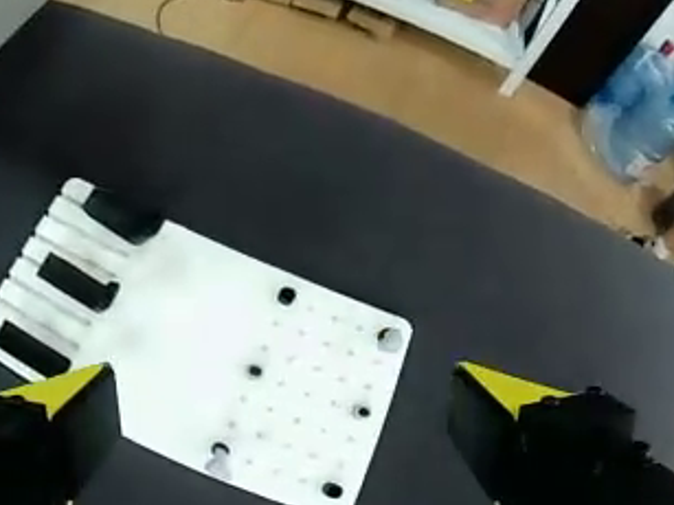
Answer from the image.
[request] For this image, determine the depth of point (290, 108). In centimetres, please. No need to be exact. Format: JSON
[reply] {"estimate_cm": 41}
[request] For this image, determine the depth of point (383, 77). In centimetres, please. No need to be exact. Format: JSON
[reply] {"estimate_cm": 150}
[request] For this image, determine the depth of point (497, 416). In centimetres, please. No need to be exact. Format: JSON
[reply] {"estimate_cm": 9}
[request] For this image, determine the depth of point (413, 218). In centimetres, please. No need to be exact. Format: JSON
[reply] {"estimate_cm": 40}
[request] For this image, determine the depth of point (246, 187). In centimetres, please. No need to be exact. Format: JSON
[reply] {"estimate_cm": 37}
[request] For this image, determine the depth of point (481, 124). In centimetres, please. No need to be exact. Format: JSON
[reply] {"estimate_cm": 153}
